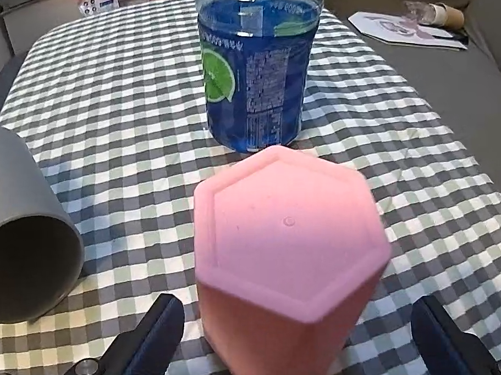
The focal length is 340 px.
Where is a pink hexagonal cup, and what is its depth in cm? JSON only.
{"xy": [287, 261], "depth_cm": 7.6}
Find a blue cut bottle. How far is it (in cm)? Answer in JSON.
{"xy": [257, 64], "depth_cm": 16.7}
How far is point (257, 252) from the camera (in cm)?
7.7
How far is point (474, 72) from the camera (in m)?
0.791
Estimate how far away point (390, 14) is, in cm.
91.5
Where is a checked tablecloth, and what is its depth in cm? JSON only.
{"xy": [116, 107], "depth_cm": 24.2}
